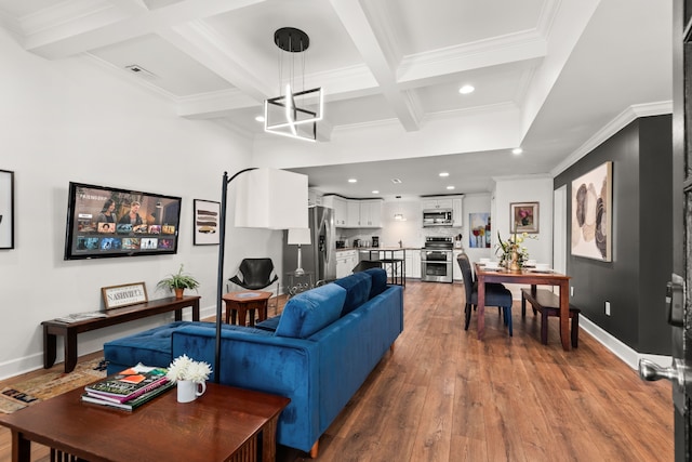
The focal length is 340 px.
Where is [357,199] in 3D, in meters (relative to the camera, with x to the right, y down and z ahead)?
(0.32, -0.88, 9.67)

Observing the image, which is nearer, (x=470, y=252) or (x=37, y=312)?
(x=37, y=312)

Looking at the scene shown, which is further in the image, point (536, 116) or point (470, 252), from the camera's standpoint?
point (470, 252)

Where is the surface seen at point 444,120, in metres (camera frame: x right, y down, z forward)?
(1.32, -1.48, 4.61)

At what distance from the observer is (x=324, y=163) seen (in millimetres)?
5242

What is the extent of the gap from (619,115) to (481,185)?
14.2ft

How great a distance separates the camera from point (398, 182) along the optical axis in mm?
6949

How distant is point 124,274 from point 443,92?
4007mm

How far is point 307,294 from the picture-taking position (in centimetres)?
193

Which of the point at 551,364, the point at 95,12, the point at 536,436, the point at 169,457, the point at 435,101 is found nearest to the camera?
the point at 169,457

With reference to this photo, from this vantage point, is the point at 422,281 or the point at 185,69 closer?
the point at 185,69

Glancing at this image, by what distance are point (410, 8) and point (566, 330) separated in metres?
3.28

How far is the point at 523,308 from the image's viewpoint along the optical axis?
4895 mm

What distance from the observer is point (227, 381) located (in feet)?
5.92

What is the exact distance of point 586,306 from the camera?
14.0ft

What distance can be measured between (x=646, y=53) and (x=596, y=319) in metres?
2.92

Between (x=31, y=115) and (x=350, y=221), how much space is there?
726cm

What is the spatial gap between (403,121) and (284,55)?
169 centimetres

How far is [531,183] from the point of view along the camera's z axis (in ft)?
20.0

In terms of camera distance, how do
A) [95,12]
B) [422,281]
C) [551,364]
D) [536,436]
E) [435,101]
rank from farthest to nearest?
1. [422,281]
2. [435,101]
3. [551,364]
4. [95,12]
5. [536,436]

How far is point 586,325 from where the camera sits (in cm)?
422

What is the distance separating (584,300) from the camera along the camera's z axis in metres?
4.35

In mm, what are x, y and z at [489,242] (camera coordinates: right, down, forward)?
(3540, 294, 8508)
